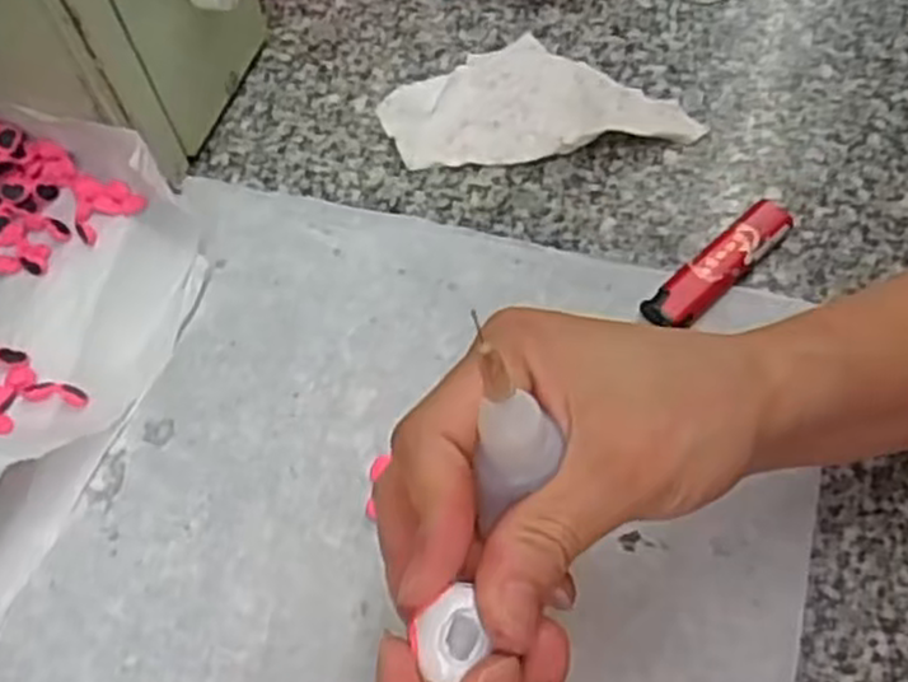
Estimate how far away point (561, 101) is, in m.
0.44
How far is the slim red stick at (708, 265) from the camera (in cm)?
40.0
